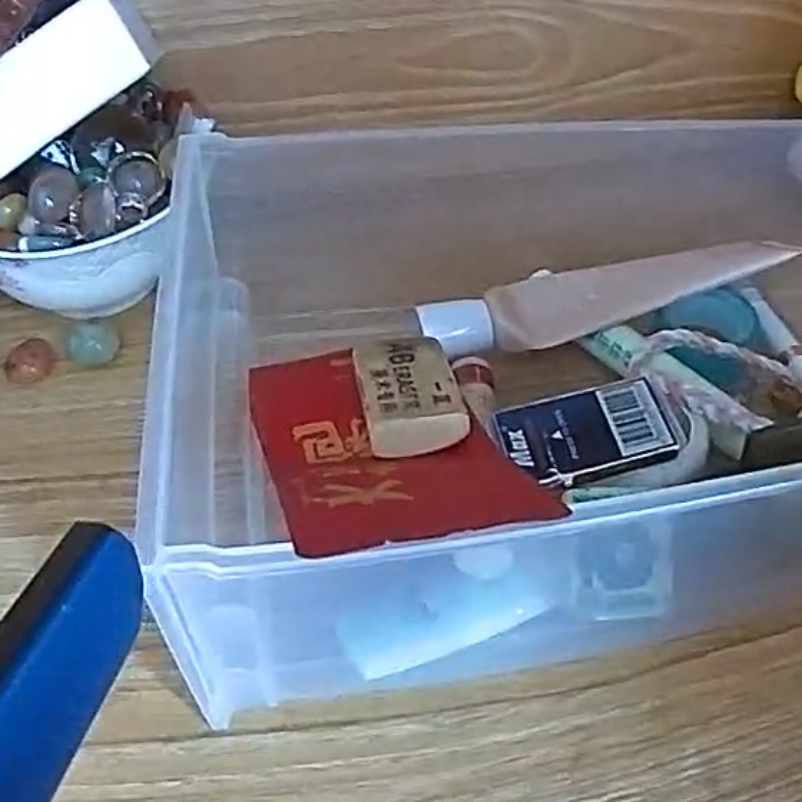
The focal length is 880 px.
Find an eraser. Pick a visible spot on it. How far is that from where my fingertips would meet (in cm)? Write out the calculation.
Where the fingertips would meet: at (491, 515), depth ≈ 13.1 cm
Eraser: at (414, 397), depth ≈ 21.3 cm
Ahead = object depth - fingertip depth = 21.3 - 13.1 = 8.2 cm
Right of the fingertips ≈ -1.9 cm
Down from the fingertips ≈ -0.8 cm
Distance = sqrt(ahead^2 + right^2 + down^2) = sqrt(8.2^2 + (-1.9)^2 + (-0.8)^2) = 8.5 cm
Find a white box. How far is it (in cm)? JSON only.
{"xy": [35, 90], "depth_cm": 25.6}
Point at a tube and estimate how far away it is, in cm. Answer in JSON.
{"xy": [620, 292], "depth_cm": 30.6}
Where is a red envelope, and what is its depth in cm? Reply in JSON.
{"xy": [391, 490], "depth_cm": 18.1}
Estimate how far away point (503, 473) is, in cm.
18.7
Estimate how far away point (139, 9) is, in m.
0.32
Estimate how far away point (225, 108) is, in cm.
35.7
